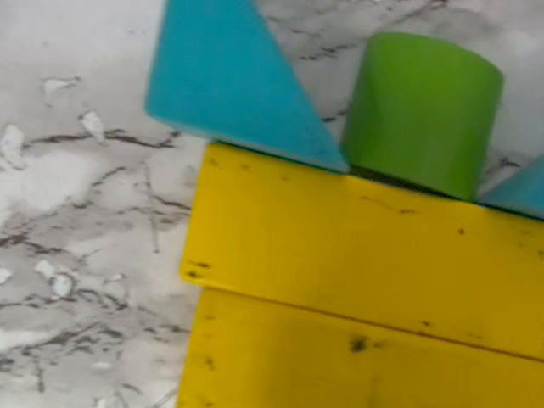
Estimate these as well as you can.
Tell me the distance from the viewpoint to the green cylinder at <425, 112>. 12.4 cm
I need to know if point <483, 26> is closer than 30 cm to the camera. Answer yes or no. Yes
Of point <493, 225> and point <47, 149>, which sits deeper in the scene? Point <47, 149>
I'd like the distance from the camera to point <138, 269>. 14.6 cm
